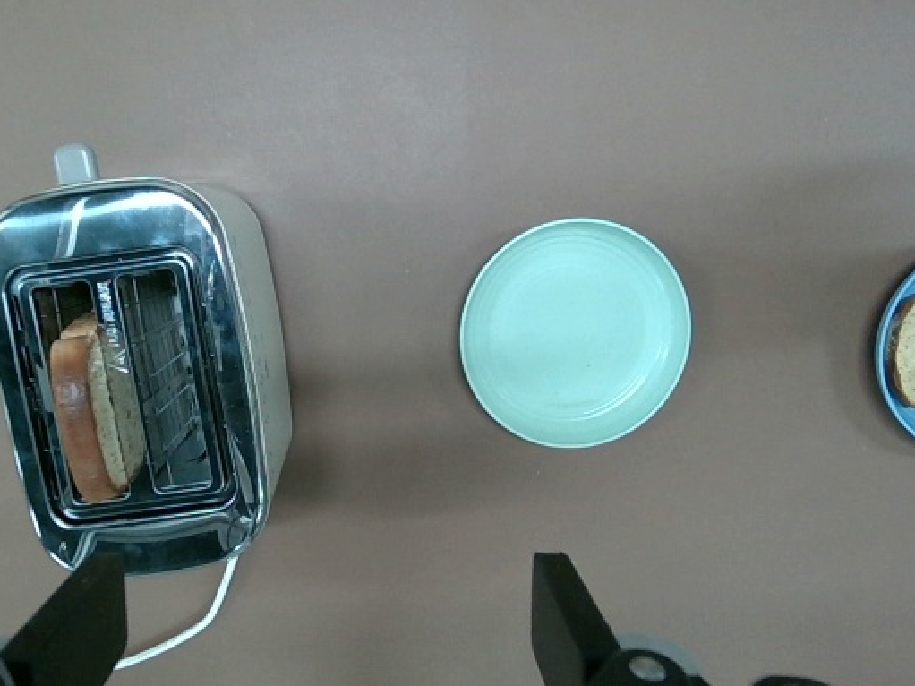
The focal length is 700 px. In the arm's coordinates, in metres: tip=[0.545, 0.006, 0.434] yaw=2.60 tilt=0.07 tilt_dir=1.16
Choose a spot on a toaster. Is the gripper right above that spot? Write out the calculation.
Toaster: at (244, 335)
Spot straight below the gripper: (358, 297)
Gap right in the image ≈ -0.067 m
Gap up in the image ≈ 0.004 m
Image right, in the arm's axes = (cos(yaw), sin(yaw)) = (cos(2.60), sin(2.60)) = (-0.857, 0.516)
Image up, in the arm's axes = (-sin(yaw), cos(yaw)) = (-0.516, -0.857)
Move = gap right · image right + gap up · image up = -0.067 · (-0.857, 0.516) + 0.004 · (-0.516, -0.857) = (0.055, -0.038) m
Target = tip + move = (0.545, 0.006) + (0.055, -0.038) = (0.600, -0.032) m
Distance to move = √(0.055² + (-0.038)²) = 0.067 m
Lined up (within 0.02 m)? 0.067 ≥ 0.02, so no
